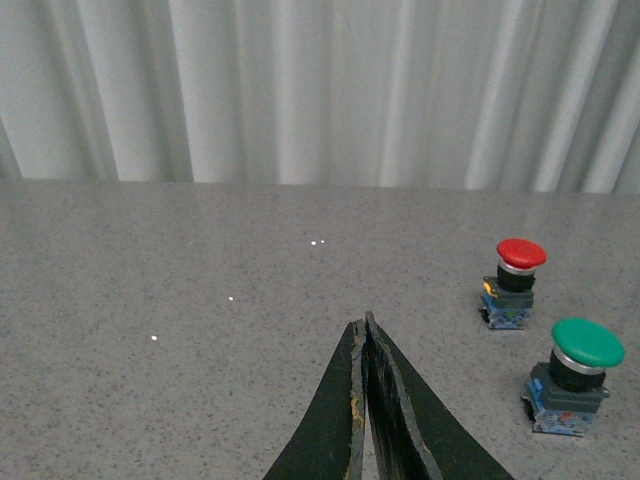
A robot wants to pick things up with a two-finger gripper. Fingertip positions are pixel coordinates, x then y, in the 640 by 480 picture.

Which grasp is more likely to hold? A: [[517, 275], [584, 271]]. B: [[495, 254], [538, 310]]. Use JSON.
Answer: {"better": "B", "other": "finger_hits_object"}

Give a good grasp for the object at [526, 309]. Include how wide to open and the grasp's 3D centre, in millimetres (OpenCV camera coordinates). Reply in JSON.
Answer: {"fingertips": [[477, 270], [550, 290]], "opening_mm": 59, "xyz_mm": [166, 29, 342]}

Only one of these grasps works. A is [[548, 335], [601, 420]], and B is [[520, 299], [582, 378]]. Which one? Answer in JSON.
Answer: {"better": "A", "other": "finger_hits_object"}

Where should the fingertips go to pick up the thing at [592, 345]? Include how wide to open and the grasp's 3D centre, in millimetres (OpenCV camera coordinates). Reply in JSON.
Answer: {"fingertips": [[523, 350], [629, 400]], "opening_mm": 61, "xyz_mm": [162, 81, 253]}

